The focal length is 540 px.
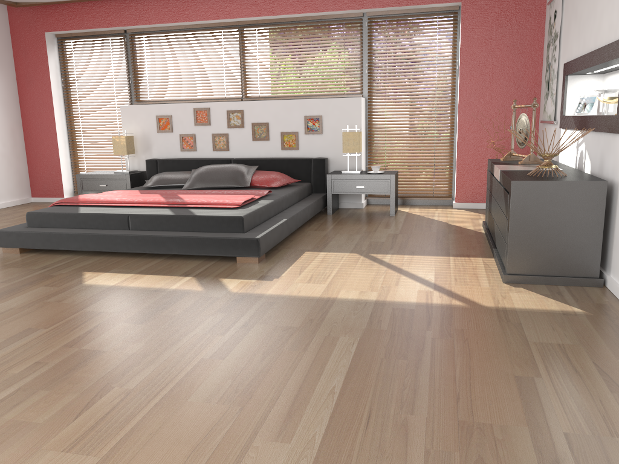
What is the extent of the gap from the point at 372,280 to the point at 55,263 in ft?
7.59

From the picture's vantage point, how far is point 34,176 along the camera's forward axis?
23.0ft

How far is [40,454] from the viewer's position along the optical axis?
5.32 ft

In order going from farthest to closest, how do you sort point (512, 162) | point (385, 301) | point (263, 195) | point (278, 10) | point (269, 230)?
point (278, 10) → point (263, 195) → point (512, 162) → point (269, 230) → point (385, 301)

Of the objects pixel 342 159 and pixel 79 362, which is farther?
pixel 342 159

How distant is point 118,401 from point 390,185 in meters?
3.93

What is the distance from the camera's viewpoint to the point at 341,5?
5.67 m

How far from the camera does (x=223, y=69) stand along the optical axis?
631 centimetres

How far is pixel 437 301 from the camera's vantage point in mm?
2893

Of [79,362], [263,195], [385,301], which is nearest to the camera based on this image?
[79,362]

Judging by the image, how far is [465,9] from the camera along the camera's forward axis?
5.40 metres

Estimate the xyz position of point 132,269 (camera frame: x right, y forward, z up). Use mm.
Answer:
(-1209, 3664, -258)

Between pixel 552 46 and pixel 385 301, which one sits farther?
pixel 552 46

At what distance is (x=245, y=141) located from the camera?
612 cm

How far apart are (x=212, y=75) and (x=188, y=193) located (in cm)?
209

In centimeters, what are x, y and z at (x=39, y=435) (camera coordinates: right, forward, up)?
(-87, 172, -65)

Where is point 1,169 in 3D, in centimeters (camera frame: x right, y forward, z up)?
(-378, 658, 77)

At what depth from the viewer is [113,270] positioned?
3646 mm

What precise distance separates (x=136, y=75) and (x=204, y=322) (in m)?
4.90

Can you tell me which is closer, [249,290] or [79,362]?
[79,362]

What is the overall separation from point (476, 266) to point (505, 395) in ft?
5.65

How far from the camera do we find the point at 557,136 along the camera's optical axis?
4.58 metres

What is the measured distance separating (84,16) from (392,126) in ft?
12.8
